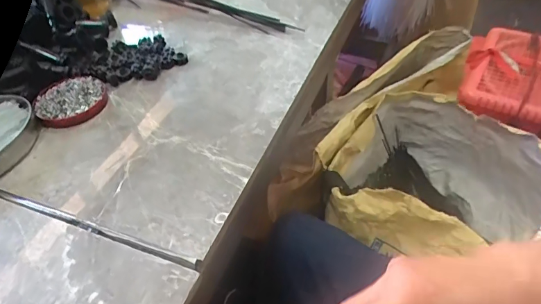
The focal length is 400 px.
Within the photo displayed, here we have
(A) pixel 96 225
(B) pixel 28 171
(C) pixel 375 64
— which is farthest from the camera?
(C) pixel 375 64

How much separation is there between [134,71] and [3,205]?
212 mm

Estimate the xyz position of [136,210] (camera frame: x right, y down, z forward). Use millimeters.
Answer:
(-122, 54, 370)

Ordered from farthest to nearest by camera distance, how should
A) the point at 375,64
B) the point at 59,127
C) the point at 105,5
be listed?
1. the point at 375,64
2. the point at 105,5
3. the point at 59,127

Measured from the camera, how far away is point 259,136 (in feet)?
1.393

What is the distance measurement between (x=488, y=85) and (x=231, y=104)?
667 mm

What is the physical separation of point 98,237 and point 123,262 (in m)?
0.039

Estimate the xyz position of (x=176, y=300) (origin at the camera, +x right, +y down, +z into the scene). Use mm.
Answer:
(-71, 113, 307)

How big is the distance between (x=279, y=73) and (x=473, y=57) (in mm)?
673

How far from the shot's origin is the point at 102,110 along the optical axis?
47.3 cm

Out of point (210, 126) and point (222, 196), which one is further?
point (210, 126)

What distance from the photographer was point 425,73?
720 millimetres

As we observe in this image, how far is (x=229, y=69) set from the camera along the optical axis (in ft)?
1.602

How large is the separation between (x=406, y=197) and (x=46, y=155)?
1.401 feet

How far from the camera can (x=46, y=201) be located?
383 mm

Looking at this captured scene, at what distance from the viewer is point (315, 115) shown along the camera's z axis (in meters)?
0.652

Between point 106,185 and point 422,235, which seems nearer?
point 106,185

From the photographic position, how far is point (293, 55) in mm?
528

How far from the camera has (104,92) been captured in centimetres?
48.2

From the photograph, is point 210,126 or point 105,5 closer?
point 210,126

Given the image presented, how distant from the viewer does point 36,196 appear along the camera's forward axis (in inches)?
15.31

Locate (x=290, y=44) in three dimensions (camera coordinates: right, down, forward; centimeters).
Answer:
(2.7, -14.4, 54.3)

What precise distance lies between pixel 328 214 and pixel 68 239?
0.379 metres
